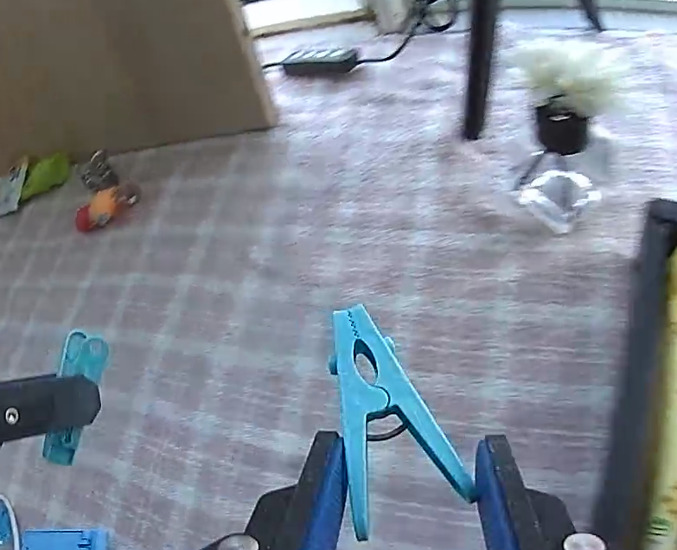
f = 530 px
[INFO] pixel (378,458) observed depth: 228 mm
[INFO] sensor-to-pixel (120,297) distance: 338 mm
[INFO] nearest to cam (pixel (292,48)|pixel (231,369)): pixel (231,369)
